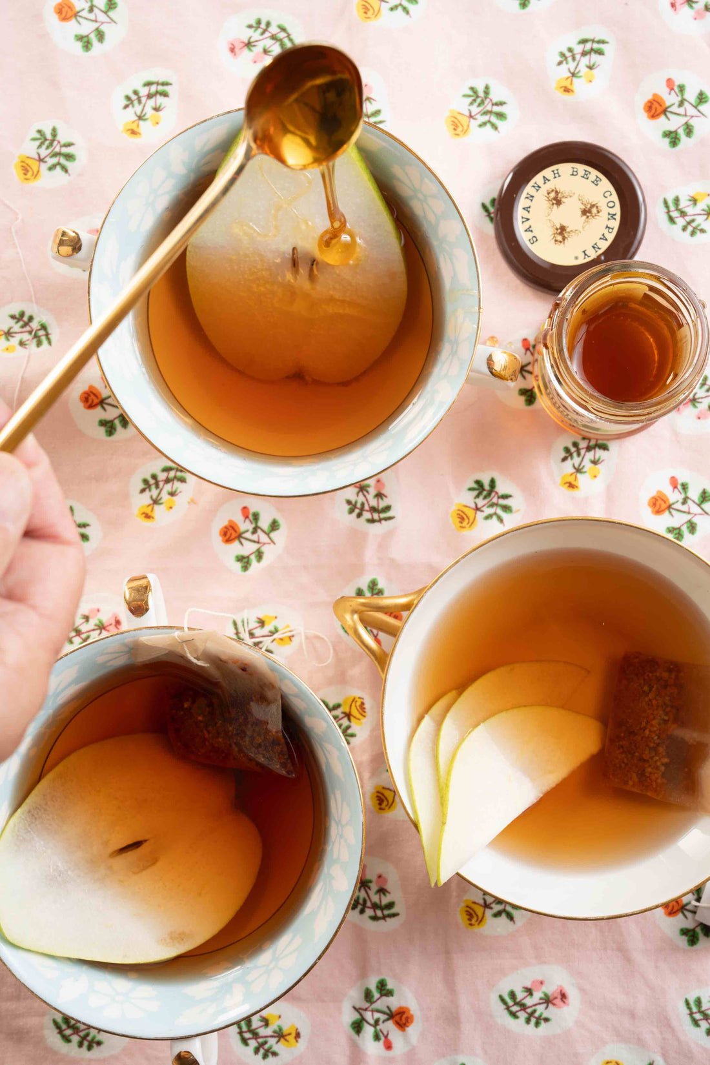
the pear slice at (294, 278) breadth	6.3 cm
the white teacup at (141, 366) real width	10.9 cm
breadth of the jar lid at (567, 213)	4.9 cm
